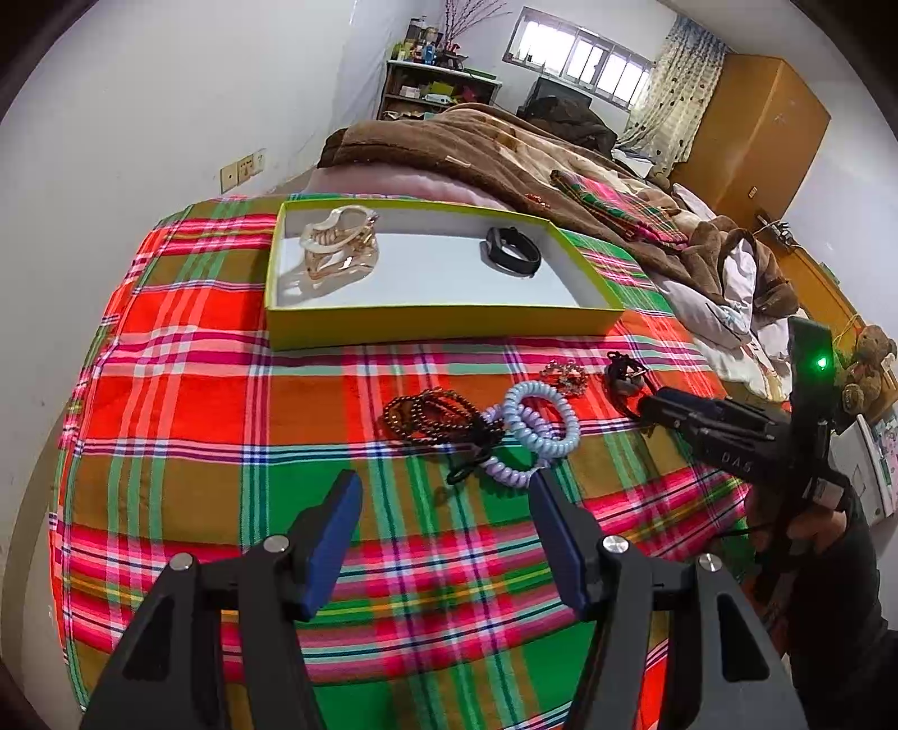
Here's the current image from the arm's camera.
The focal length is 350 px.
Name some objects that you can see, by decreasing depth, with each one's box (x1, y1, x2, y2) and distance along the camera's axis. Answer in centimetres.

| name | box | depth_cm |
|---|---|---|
| brown blanket | [318, 104, 798, 318] | 60.9 |
| black hair tie | [486, 227, 542, 277] | 29.8 |
| yellow-green box | [265, 198, 623, 350] | 27.1 |
| black hair tie | [604, 352, 657, 422] | 24.8 |
| beige hair claw clip | [299, 204, 379, 282] | 21.6 |
| brown beaded hair tie | [383, 387, 504, 484] | 19.2 |

